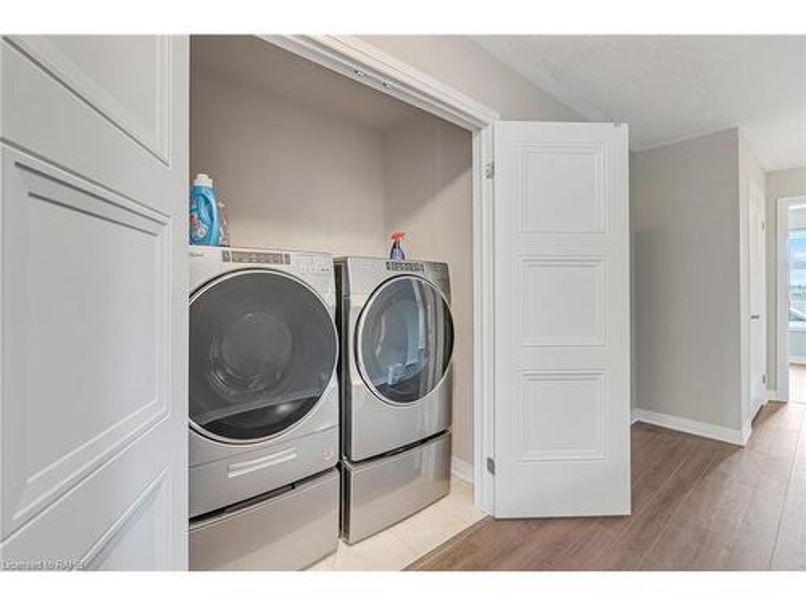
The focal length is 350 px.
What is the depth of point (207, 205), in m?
1.24
